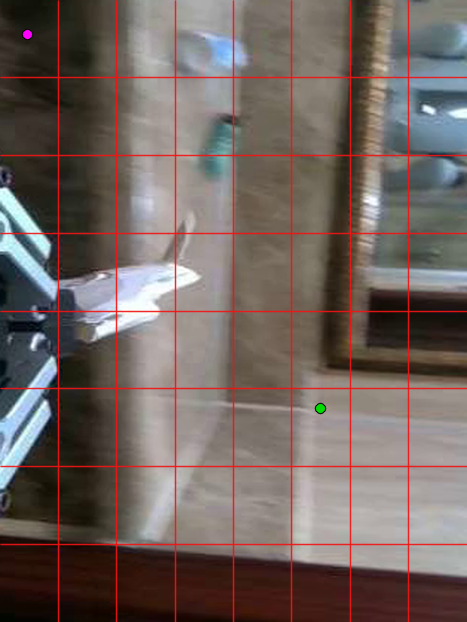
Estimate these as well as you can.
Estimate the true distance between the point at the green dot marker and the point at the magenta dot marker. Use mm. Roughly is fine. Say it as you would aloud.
six hundred seventy-eight millimetres
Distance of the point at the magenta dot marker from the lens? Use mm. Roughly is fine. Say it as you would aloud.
four hundred thirty-five millimetres
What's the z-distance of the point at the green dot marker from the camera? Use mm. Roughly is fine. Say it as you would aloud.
eight hundred eighty-nine millimetres
